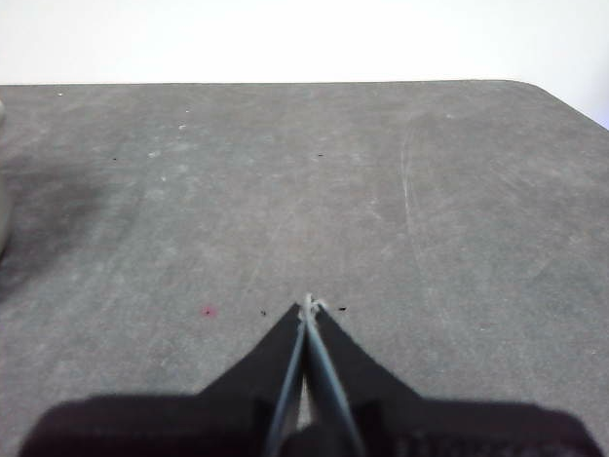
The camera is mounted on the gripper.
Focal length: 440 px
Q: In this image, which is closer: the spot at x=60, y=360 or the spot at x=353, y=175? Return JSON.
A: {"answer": "spot at x=60, y=360"}
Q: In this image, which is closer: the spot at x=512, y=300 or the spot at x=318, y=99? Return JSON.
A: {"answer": "spot at x=512, y=300"}
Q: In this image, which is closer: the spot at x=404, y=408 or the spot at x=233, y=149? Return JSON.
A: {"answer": "spot at x=404, y=408"}
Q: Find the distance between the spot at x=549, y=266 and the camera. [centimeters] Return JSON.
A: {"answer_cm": 33.1}
